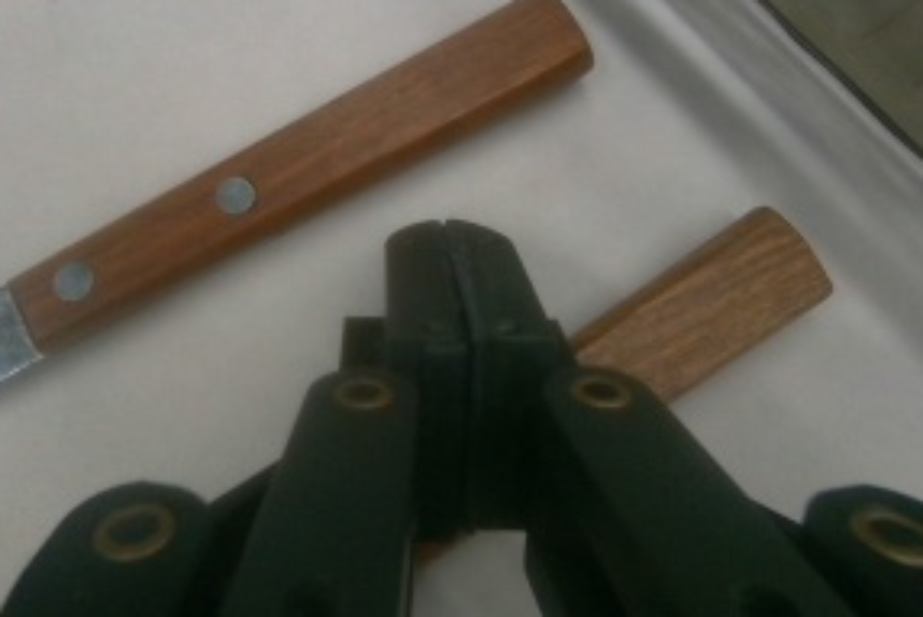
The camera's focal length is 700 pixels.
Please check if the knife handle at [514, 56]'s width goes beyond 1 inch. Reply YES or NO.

NO

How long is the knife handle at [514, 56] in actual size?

Best guess, 3.8 inches.

